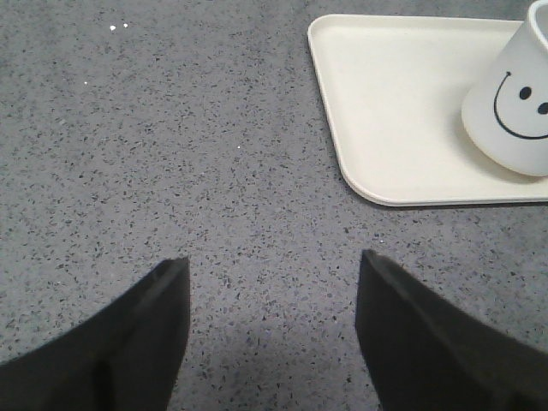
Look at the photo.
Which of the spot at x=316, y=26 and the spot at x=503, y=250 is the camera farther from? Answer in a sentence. The spot at x=316, y=26 is farther.
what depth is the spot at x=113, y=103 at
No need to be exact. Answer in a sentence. I'd say 32 centimetres.
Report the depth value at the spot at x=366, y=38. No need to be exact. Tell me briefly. About 41 centimetres from the camera.
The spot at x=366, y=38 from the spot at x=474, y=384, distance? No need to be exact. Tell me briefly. Estimated: 39 centimetres.
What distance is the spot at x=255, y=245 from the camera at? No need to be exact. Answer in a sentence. It's roughly 27 centimetres from the lens.
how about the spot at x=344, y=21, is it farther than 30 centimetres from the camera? Yes
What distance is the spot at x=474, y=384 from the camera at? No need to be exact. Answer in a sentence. The camera is 7 centimetres from the spot at x=474, y=384.
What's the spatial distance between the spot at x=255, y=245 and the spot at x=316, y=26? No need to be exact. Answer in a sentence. They're about 24 centimetres apart.
